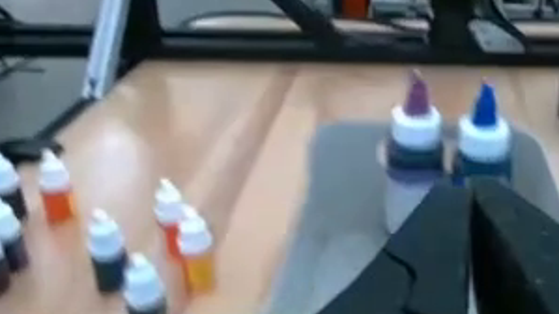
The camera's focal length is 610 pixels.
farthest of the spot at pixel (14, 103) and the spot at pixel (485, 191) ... spot at pixel (14, 103)
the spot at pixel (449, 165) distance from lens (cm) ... 33.9
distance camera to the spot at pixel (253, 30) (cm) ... 76.4
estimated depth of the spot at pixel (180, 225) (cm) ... 36.9
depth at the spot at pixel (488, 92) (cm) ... 31.0
